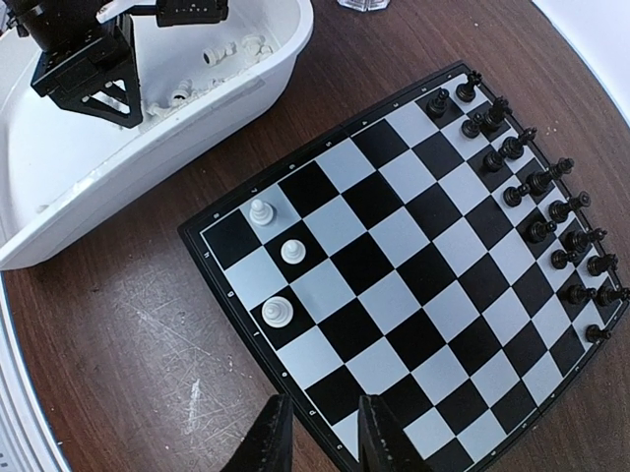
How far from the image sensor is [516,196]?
219 millimetres

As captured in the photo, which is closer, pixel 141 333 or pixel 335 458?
pixel 335 458

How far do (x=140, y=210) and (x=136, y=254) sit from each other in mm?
35

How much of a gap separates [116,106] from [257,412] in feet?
0.929

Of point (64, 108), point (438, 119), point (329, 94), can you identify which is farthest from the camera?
point (329, 94)

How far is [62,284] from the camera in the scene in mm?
228

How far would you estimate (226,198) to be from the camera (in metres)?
0.229

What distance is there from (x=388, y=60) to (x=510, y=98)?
0.125 metres

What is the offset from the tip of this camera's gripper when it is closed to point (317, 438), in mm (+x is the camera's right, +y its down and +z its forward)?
(-3, 81, 101)

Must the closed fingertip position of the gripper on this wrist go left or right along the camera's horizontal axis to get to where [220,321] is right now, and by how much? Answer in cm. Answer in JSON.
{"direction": "left", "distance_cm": 7.2}

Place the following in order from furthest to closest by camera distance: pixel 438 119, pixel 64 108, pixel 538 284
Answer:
pixel 438 119, pixel 538 284, pixel 64 108

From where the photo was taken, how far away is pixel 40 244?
183 mm

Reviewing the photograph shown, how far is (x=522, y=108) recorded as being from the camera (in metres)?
0.267

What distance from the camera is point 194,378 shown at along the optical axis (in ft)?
0.706

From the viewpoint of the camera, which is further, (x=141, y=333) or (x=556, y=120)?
(x=556, y=120)

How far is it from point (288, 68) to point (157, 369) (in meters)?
0.237

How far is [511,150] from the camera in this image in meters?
0.228

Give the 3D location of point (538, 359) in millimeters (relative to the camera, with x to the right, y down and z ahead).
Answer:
(165, 95, 202)

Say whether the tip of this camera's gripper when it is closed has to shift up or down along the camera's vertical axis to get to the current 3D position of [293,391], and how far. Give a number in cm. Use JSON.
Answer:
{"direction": "down", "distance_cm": 4.8}

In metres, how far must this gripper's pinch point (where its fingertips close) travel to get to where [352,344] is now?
0.117

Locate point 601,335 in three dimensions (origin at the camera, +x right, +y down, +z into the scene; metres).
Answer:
(0.228, 0.083, 0.194)

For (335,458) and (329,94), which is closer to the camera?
(335,458)

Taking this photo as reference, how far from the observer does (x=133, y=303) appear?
0.743 ft

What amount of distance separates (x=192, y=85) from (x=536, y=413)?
1.299ft

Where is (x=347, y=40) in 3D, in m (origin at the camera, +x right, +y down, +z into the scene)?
(0.026, -0.182, 0.280)

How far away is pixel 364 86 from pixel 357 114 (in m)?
0.044

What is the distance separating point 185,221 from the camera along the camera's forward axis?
22.5 centimetres
